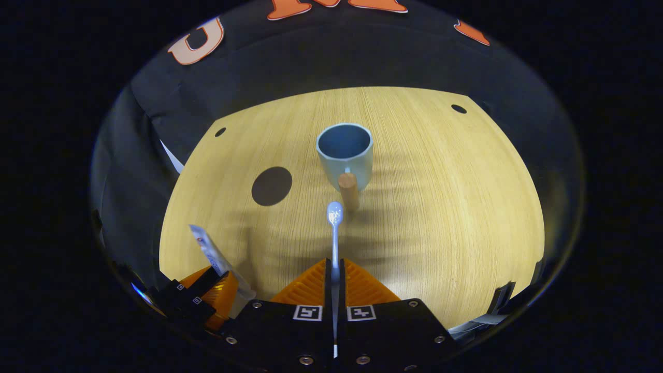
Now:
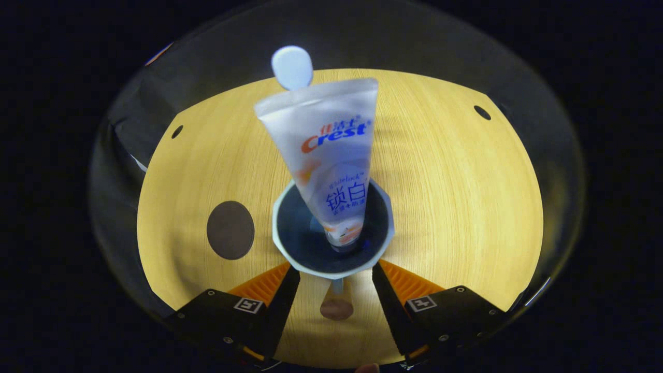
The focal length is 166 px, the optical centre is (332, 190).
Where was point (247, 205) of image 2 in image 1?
[288, 168]
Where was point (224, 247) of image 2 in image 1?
[264, 198]
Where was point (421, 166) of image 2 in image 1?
[404, 141]
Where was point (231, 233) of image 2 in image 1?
[273, 187]
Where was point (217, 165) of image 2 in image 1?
[263, 149]
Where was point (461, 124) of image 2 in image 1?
[437, 116]
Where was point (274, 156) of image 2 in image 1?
[307, 141]
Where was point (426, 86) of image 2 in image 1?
[412, 95]
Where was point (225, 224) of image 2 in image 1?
[268, 182]
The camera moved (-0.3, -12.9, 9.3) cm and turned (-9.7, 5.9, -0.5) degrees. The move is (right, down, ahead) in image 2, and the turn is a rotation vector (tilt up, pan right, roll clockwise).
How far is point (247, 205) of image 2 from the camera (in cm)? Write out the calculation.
Same point in image 1: (288, 168)
Lens distortion: too large to triangulate
Depth ≈ 21.0 cm
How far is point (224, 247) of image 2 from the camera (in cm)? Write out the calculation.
Same point in image 1: (264, 198)
Lens distortion: too large to triangulate
Depth ≈ 19.2 cm
